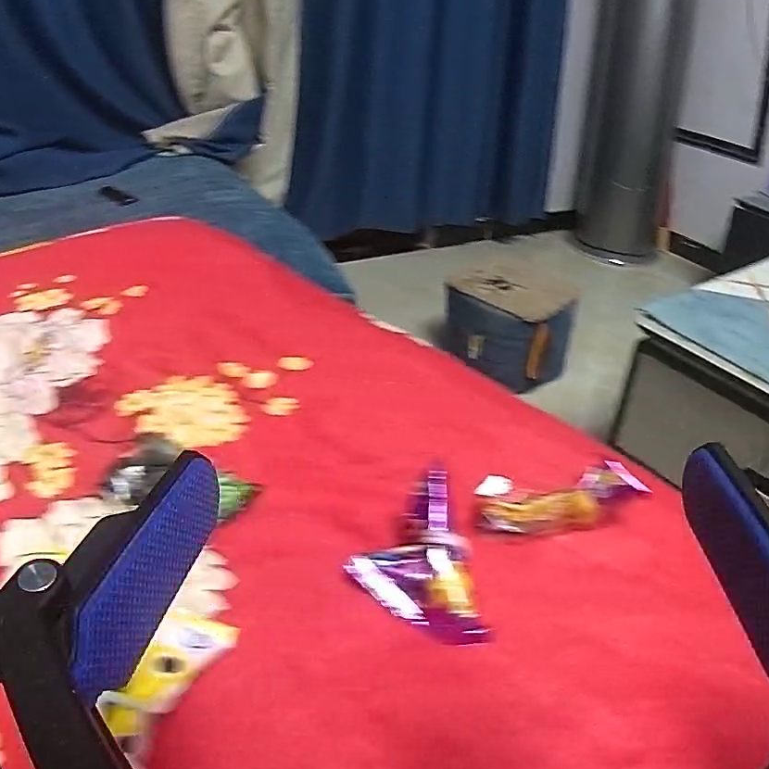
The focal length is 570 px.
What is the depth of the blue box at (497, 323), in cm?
143.0
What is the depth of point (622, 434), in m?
0.959
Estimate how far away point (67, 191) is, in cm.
107.5
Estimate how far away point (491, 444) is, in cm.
32.6
